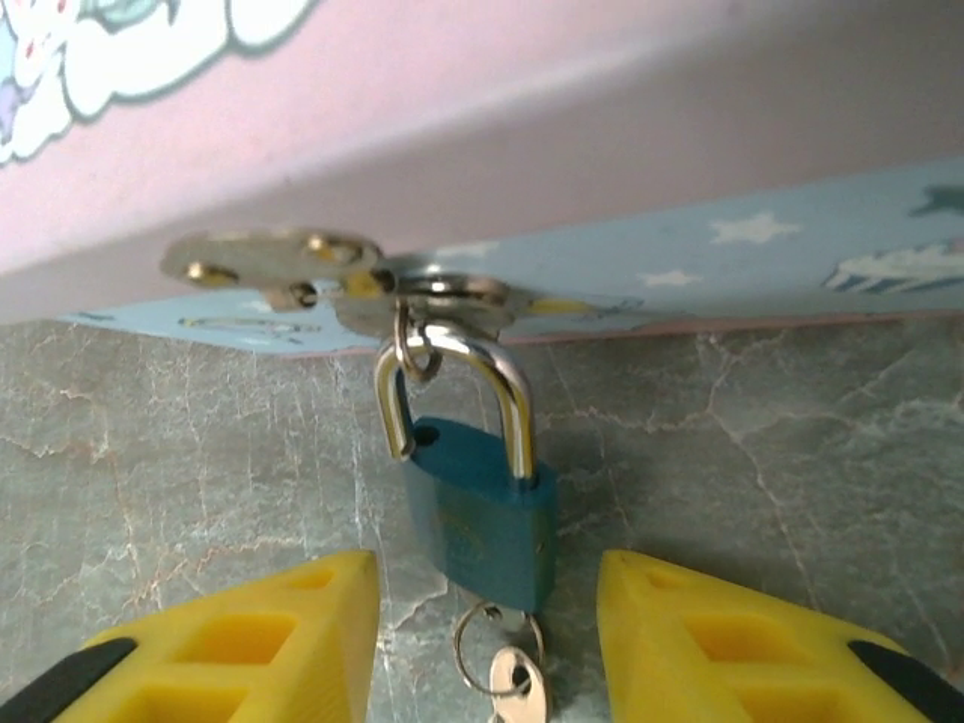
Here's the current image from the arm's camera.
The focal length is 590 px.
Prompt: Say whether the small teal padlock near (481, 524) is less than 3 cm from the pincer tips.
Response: Yes.

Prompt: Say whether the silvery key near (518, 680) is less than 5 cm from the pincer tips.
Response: Yes.

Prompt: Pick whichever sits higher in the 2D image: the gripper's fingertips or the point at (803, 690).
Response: The gripper's fingertips.

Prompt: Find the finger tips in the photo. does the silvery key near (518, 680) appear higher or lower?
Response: Lower.

